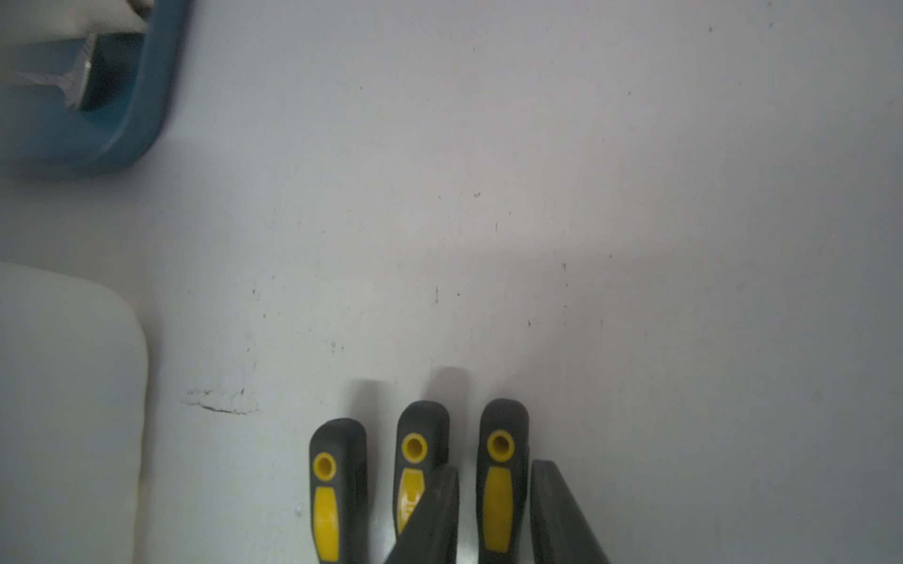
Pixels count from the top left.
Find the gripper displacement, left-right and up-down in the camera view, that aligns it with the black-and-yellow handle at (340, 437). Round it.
left 5 cm, then up 0 cm
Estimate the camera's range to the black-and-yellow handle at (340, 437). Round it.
approx. 10 cm
